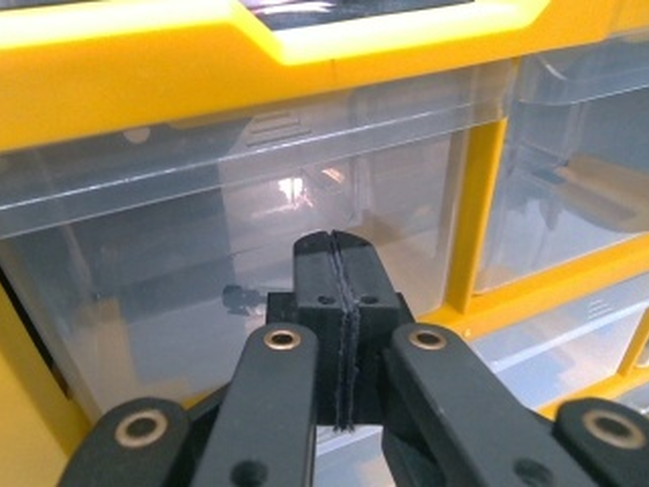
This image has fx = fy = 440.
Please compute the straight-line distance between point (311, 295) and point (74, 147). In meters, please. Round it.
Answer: 0.05 m
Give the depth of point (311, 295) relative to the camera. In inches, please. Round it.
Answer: 3 in
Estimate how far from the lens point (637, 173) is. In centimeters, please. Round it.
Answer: 17 cm
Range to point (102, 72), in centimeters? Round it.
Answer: 6 cm
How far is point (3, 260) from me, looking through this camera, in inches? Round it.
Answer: 3 in
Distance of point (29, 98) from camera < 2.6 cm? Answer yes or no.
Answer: no
